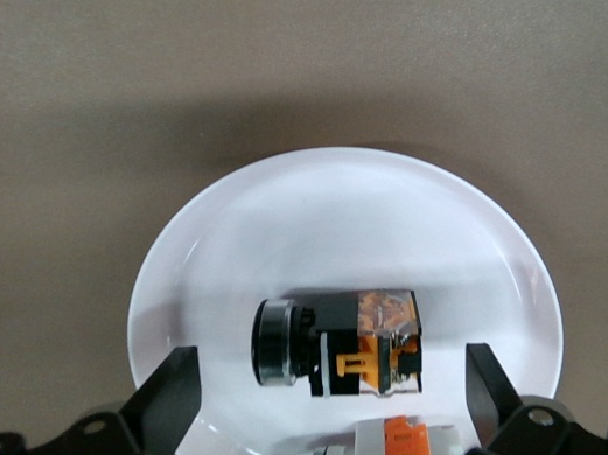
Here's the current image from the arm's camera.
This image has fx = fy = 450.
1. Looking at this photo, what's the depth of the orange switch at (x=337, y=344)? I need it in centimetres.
17.2
